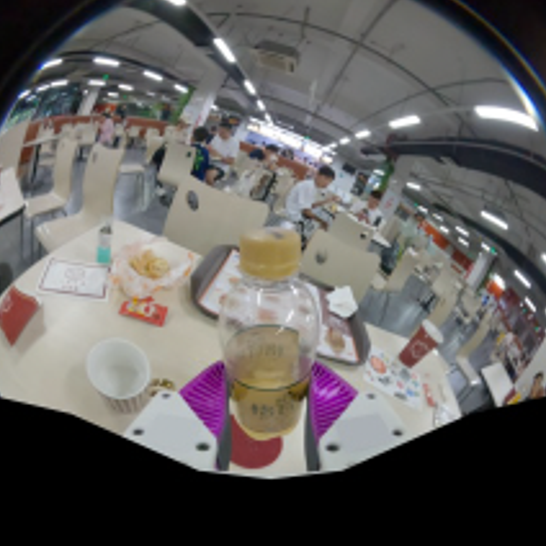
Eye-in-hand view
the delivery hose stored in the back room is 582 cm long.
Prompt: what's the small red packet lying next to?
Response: the fries in their paper wrapping

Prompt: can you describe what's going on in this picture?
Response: a gripper with purple ribbed fingers is holding a clear plastic bottle over a pale table in what looks like a busy fast food restaurant. there's a tray, some fries, cups and bits of paper on the table. behind it, people are sitting among lots of pale chairs under bright ceiling lights.

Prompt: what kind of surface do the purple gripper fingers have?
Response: they're ribbed, with lots of thin ridges running along them.

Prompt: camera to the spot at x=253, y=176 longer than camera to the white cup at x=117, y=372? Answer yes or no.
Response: yes

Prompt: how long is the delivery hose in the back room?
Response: 582 cm

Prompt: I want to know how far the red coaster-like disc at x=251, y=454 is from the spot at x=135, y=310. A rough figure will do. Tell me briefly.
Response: Close to 284 mm.

